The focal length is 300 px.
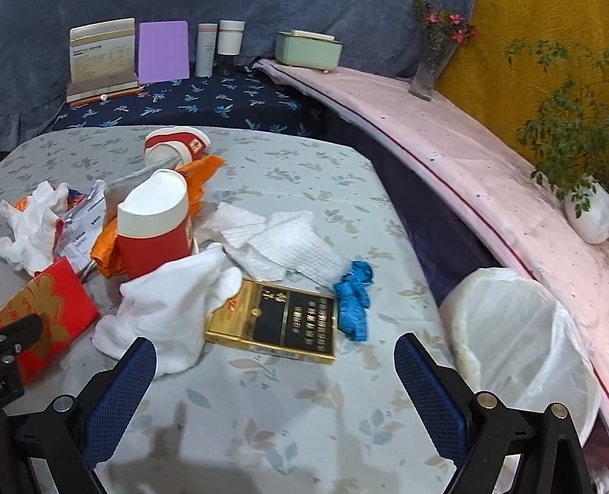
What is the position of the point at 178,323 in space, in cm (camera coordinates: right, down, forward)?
(-7.2, 4.4, 15.7)

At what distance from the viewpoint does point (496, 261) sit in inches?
14.56

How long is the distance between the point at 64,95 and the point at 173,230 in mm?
889

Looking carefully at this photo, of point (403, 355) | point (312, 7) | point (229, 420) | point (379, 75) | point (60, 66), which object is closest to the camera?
point (403, 355)

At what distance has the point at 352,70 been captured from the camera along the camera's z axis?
0.952 m

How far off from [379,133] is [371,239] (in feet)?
0.961

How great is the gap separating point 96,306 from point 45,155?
1.169ft

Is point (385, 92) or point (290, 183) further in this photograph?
point (385, 92)

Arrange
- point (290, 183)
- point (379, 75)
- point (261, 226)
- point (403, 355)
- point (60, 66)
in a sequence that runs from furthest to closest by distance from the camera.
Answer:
point (379, 75) → point (60, 66) → point (290, 183) → point (261, 226) → point (403, 355)

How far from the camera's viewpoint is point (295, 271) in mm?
262

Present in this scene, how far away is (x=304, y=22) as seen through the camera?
0.822m

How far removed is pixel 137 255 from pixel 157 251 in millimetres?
15

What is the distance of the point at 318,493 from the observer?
5.36 inches

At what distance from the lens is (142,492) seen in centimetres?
11.0

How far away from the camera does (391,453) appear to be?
16.2cm

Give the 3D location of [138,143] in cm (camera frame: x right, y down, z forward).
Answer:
(-25.0, -16.2, 38.5)

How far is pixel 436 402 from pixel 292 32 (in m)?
0.964

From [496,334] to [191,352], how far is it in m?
0.407

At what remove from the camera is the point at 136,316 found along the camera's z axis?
0.161 m

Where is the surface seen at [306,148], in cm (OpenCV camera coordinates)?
(0.5, -15.6, 45.5)

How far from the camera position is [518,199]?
47.5cm

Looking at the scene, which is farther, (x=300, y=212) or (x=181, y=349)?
(x=300, y=212)

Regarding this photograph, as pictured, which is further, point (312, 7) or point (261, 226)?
point (312, 7)
